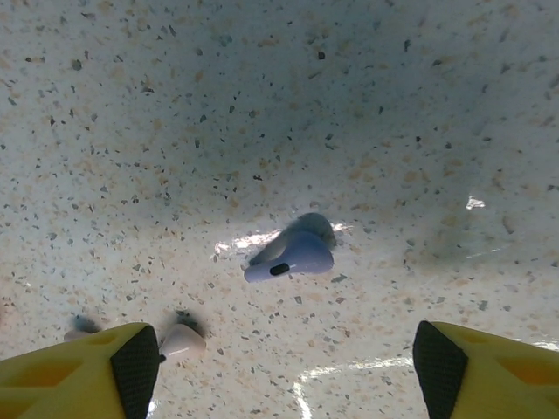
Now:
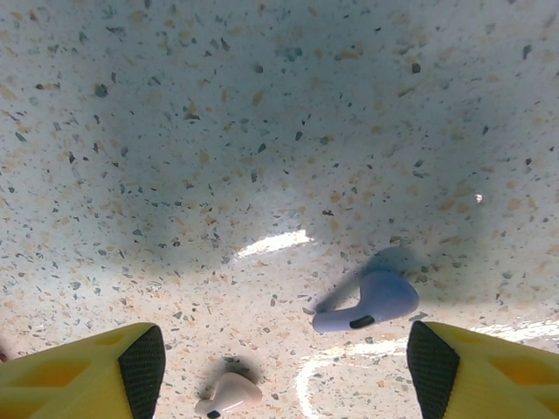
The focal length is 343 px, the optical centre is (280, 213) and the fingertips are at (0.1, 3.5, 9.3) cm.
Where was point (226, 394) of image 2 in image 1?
[174, 341]
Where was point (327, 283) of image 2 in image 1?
[259, 242]
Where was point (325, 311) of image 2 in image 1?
[255, 263]
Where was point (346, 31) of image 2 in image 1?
[265, 23]
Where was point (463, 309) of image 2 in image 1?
[376, 273]
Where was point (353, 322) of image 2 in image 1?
[273, 269]
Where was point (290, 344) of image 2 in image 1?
[231, 300]
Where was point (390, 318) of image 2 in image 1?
[314, 277]
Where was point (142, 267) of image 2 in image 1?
[108, 221]
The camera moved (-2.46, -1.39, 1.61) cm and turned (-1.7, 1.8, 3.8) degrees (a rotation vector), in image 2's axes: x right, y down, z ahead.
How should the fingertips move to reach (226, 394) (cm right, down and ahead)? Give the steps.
Match in image 1: (174, 341)
Lens distortion: small
With the camera's turn undone = (174, 341) rotated by (1.7, -1.8, -3.8) degrees = (172, 338)
Shift in y = 338 − 394 = -56 px
Pixels from centre = 338 − 213 = 125 px
Depth = (focal length × move down − pixels from centre × move ahead) / shift = (343 × (-1.39) − 125 × 1.61) / (-56) = (-476.77 − 201.25) / (-56) = -678.02 / (-56) = 12.1 cm
Right of the camera = (x − centre x) × depth / focal length = (226 − 280) × 12.1 / 343 = -1.9 cm
Down from the camera = (y − centre y) × depth / focal length = (394 − 213) × 12.1 / 343 = 6.4 cm
From the fingertips = (right, down, depth) − fingertips = (-1.9, 6.4, 12.1) − (0.1, 3.5, 9.3) = (-2.0, 2.9, 2.8) cm
If I closed now, would that point be between the fingertips? no
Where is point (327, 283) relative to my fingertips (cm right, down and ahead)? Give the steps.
Match in image 1: (259, 242)
Lens distortion: small
With the camera's turn undone = (259, 242) rotated by (1.7, -1.8, -3.8) degrees = (250, 234)
Shift in x = 250 − 327 = -77 px
Pixels from centre = 250 − 280 = -30 px
Depth = (focal length × move right − pixels from centre × move ahead) / shift = (343 × (-2.46) − (-30) × 1.61) / (-77) = (-843.78 − (-48.3)) / (-77) = -795.48 / (-77) = 10.3 cm
Right of the camera = (x − centre x) × depth / focal length = (327 − 280) × 10.3 / 343 = 1.4 cm
Down from the camera = (y − centre y) × depth / focal length = (283 − 213) × 10.3 / 343 = 2.1 cm
From the fingertips = (right, down, depth) − fingertips = (1.4, 2.1, 10.3) − (0.1, 3.5, 9.3) = (1.3, -1.4, 1.0) cm
If I closed now, would that point be between the fingertips? maybe
